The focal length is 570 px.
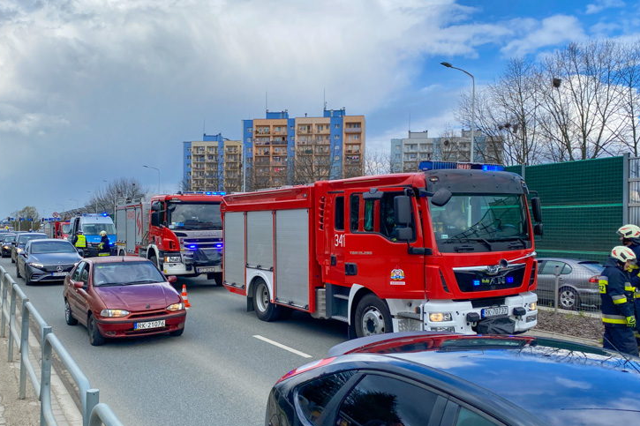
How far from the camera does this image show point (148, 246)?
1841 cm

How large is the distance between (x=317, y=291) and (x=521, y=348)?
24.5 feet

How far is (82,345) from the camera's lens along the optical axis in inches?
371

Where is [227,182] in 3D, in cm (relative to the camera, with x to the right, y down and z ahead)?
(-925, -307, 5691)

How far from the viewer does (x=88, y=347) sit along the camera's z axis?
9223 millimetres

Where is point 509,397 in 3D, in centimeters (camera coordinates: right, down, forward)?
(72, 70, 218)

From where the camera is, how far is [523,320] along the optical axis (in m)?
8.72

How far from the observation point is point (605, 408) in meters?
2.09

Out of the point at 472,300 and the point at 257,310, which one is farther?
the point at 257,310

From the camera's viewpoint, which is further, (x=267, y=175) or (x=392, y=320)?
(x=267, y=175)

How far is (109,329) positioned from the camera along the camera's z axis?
9.04 metres

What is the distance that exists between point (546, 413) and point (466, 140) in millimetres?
38889

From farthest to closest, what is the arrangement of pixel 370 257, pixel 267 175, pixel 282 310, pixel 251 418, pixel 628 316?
pixel 267 175, pixel 282 310, pixel 370 257, pixel 628 316, pixel 251 418

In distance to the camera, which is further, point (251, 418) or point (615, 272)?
point (615, 272)

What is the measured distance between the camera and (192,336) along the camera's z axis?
10291mm

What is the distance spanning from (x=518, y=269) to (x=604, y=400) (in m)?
6.73

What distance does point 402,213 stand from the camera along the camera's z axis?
790 centimetres

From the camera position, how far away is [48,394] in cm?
456

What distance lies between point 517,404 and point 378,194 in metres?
6.60

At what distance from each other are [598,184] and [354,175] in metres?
30.9

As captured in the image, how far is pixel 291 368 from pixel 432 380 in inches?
226

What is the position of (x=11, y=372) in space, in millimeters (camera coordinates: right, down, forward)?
(-4021, 2079, 7269)

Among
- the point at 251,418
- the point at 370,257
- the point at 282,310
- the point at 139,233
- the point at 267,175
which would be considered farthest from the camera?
the point at 267,175
